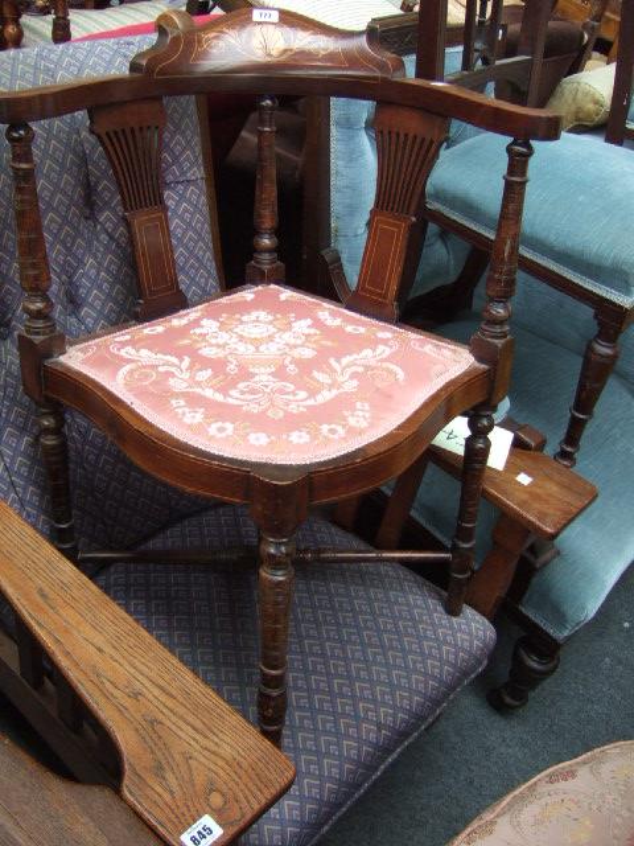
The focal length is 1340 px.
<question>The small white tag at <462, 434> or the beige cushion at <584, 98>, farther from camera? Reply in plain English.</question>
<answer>Out of the small white tag at <462, 434> and the beige cushion at <584, 98>, the one further from the camera is the beige cushion.</answer>
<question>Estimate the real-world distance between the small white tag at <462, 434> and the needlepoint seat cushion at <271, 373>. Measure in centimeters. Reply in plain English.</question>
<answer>The needlepoint seat cushion at <271, 373> lies at a distance from the small white tag at <462, 434> of about 44.7 centimeters.</answer>
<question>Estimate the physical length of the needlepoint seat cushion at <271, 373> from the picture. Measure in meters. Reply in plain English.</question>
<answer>The maximum extent of the needlepoint seat cushion at <271, 373> is roughly 0.531 meters.</answer>
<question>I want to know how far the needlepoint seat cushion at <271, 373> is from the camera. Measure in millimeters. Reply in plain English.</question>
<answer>The distance from the camera to the needlepoint seat cushion at <271, 373> is 1755 millimeters.</answer>
